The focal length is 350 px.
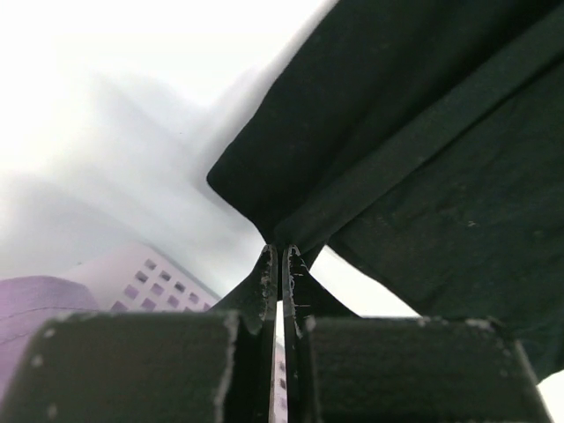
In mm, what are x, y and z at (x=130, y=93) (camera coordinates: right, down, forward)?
(-77, -58, 168)

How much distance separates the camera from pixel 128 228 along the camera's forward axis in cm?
20.7

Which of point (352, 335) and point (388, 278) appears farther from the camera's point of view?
point (388, 278)

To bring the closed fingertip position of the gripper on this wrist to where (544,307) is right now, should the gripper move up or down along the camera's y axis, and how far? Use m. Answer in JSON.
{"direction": "down", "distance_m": 0.039}

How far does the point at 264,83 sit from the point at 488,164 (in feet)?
0.379

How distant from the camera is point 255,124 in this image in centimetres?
16.6

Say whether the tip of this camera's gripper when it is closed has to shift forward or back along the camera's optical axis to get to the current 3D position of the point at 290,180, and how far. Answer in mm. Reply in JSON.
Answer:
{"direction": "forward", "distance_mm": 28}

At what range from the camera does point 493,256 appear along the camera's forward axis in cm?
19.2

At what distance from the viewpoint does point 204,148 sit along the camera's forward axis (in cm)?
17.8

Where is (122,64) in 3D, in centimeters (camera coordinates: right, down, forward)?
(-7.9, -7.0, 16.2)

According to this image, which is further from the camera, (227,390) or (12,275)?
(12,275)

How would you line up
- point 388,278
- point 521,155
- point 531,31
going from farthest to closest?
point 388,278
point 521,155
point 531,31

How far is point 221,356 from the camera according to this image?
0.033 m

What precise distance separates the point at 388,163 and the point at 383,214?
3.3cm

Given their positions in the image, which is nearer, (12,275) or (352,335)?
(352,335)

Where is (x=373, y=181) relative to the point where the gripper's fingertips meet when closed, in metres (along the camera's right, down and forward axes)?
(0.045, -0.033, 0.022)

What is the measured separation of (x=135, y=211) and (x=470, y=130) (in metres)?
0.184

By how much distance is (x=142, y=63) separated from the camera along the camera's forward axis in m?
0.161

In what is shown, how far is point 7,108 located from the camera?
17.8cm

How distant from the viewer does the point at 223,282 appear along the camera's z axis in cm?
21.8

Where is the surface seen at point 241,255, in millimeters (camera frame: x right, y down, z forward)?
(-28, 26, 207)

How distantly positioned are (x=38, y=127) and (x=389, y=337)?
21.4 centimetres

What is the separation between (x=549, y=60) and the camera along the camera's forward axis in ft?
0.463

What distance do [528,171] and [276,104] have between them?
12.8cm

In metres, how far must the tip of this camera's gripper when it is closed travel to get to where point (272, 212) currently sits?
0.042

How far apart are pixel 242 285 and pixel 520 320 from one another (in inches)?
7.60

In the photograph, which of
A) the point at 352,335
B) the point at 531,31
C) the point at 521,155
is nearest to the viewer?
the point at 352,335
